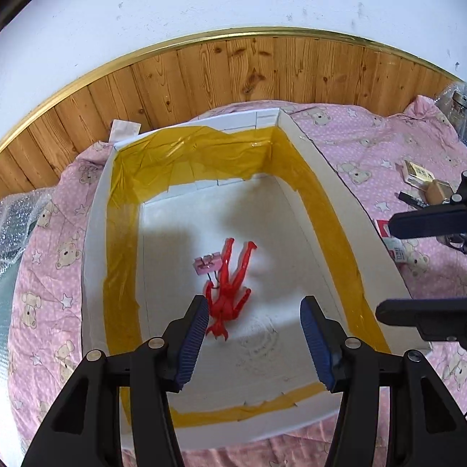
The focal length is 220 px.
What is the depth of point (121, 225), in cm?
22.4
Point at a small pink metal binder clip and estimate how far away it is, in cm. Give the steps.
Location: (211, 263)
Edge pixels: (194, 268), (221, 260)
Span in pixels = √((221 − 194)² + (268 − 260)²) = 28 px
Real span ≈ 3.4 cm
Depth = focal length × real span / span in pixels = 220 × 3.4 / 28 = 26.7 cm
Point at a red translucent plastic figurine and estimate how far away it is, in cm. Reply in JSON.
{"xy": [222, 310], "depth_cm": 22.3}
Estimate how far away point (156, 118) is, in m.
0.367
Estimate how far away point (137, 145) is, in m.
0.229
